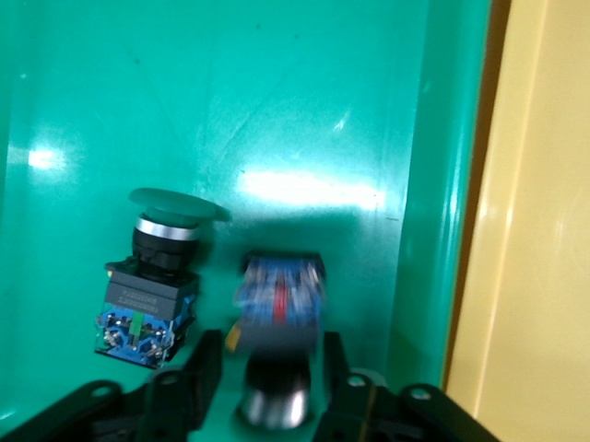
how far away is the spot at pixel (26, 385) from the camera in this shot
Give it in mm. Approximately 193 millimeters.
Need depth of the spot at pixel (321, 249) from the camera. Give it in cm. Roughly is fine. Maybe 18 centimeters.
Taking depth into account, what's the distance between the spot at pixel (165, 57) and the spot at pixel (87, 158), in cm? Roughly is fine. Just about 7 centimeters.
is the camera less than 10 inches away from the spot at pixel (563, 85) yes
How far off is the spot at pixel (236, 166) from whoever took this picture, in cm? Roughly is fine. I'd estimate 18 centimeters.
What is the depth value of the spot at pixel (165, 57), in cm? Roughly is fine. The spot at pixel (165, 57) sits about 18 centimeters away.
